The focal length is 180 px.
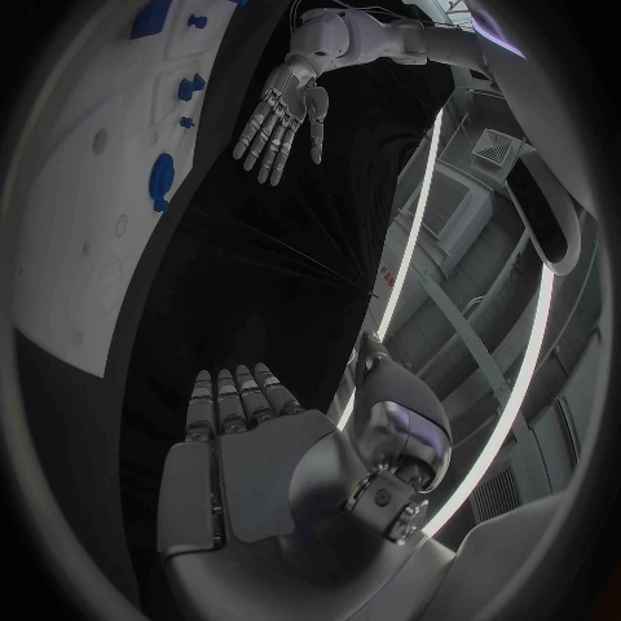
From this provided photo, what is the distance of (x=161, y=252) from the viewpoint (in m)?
0.266

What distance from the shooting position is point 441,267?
6.233ft

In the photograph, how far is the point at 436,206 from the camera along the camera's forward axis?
6.408ft

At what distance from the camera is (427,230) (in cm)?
207.4

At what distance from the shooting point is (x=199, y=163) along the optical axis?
0.297 meters

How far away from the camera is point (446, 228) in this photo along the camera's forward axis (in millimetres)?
1835

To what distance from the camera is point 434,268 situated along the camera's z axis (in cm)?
196.9
